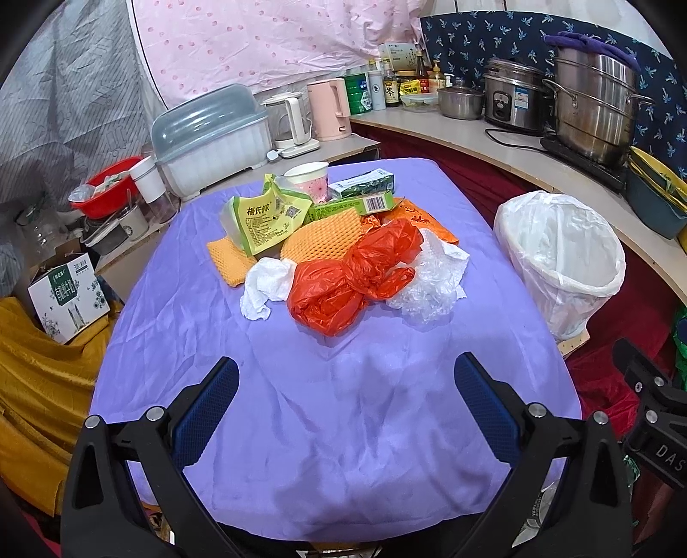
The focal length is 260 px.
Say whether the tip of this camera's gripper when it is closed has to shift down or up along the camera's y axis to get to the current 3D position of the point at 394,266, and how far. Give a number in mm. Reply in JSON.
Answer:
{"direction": "up", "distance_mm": 47}

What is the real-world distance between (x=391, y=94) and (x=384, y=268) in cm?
108.8

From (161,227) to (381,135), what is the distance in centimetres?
81.4

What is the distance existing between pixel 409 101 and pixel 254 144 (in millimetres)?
625

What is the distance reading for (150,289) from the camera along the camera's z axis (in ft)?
1.305

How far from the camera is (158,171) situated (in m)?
0.612

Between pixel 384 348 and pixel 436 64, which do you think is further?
pixel 436 64

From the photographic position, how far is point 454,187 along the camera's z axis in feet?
1.616

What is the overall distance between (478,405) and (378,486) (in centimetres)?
16.3

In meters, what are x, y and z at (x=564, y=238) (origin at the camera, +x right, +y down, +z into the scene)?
(0.451, -0.082, 0.398)

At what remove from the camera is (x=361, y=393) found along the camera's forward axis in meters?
0.241

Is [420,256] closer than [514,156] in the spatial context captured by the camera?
Yes

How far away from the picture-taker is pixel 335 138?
898mm

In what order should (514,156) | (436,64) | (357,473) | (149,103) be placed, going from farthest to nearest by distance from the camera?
(436,64) > (149,103) > (514,156) > (357,473)

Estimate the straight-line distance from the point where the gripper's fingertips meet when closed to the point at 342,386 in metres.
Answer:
0.139

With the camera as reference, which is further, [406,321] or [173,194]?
[173,194]

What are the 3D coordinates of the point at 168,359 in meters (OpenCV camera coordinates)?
(-0.239, 0.110, 0.290)

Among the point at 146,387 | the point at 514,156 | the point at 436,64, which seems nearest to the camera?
the point at 146,387

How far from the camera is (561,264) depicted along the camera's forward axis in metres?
0.423

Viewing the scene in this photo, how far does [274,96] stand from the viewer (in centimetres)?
74.8

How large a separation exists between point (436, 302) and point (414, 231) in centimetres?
7.9

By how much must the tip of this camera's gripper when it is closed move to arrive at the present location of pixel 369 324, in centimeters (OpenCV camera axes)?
(2.8, 1.8, 16.7)

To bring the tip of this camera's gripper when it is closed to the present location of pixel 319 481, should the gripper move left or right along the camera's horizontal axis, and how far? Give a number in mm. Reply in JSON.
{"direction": "left", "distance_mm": 22}

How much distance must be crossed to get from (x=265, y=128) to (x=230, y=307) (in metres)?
0.666

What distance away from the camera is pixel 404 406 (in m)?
0.227

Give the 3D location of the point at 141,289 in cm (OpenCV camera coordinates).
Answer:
(-39.6, 2.1, 40.3)

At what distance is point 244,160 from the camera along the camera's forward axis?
761mm
